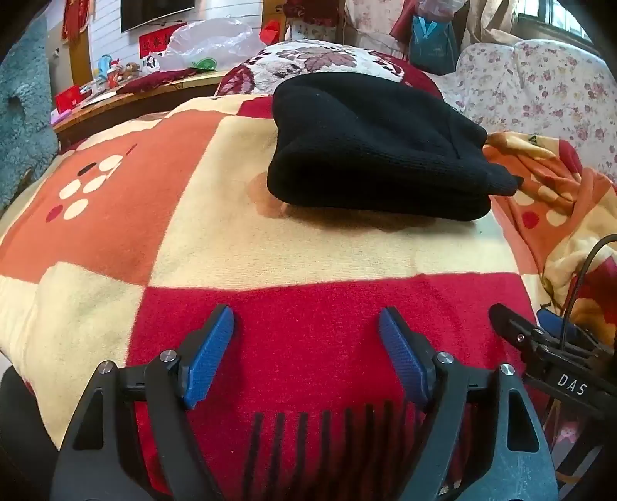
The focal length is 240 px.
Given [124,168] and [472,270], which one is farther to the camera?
[124,168]

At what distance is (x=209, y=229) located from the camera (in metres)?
0.15

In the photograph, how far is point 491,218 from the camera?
0.18 m

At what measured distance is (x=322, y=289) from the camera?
4.79 inches

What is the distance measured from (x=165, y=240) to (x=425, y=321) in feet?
0.53

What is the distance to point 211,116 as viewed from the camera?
245 millimetres

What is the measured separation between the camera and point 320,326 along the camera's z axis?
0.11m

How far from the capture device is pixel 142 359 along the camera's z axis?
8.7 cm

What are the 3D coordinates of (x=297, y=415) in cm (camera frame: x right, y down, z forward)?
(-0.3, 6.7, 8.1)

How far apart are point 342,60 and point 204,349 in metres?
0.57

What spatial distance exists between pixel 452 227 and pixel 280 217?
5.28 inches

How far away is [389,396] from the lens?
86mm

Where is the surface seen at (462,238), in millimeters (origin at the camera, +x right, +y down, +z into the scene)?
(123, -11, 156)

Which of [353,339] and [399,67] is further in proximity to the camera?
[399,67]

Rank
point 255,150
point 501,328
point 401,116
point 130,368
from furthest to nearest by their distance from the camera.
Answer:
point 255,150 → point 401,116 → point 501,328 → point 130,368

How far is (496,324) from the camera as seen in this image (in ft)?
0.35

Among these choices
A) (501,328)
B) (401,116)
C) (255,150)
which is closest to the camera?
(501,328)

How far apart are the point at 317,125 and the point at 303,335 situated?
118 millimetres

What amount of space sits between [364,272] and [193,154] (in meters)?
0.18

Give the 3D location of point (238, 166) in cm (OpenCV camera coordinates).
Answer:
(-5.8, -7.4, 19.1)

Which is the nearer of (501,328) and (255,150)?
(501,328)

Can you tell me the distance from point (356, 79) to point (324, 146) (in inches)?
4.37

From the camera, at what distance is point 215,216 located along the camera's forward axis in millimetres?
154
